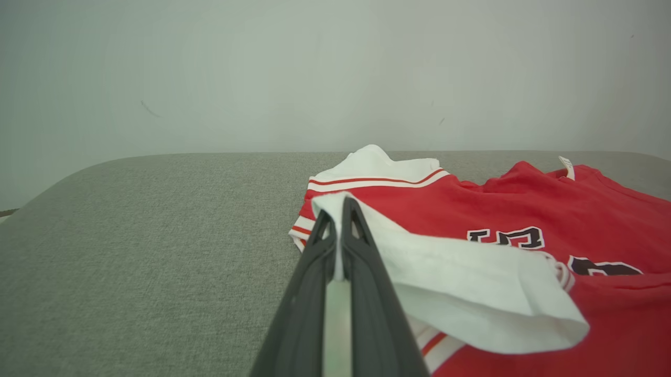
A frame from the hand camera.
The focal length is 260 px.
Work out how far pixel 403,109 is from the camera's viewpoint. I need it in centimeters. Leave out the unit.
49.9

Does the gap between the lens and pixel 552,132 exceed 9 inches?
yes

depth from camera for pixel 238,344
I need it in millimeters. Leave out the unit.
141

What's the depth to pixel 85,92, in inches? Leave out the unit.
16.2

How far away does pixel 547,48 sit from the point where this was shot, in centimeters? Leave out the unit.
45.7

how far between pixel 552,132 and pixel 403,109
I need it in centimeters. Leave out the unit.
37.4

